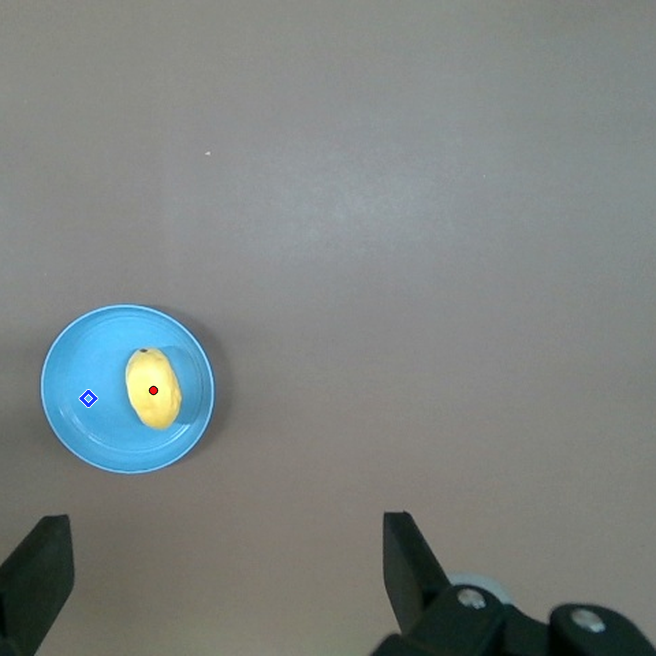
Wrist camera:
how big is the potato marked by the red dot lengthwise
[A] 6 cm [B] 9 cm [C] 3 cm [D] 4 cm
[B] 9 cm
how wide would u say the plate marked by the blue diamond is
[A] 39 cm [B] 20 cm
[B] 20 cm
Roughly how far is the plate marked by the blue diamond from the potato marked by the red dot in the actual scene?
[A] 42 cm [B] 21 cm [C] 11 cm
[C] 11 cm
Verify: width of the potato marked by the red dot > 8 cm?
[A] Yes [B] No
[B] No
